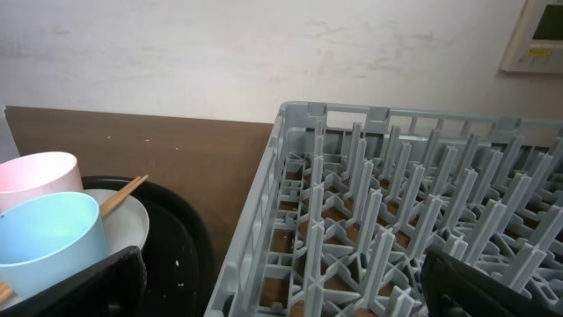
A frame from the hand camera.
Is the small pink cup less than 16 cm away from the gripper tips or not? Reply YES or NO.
Answer: NO.
Along the approach direction, how far must the gripper still advance to reach the grey rack at 419,180, in cm? Just the number.
Answer: 19.7
Is the grey rack at 419,180 left or right of the gripper, and by how much, in cm?
Answer: 14.9 right
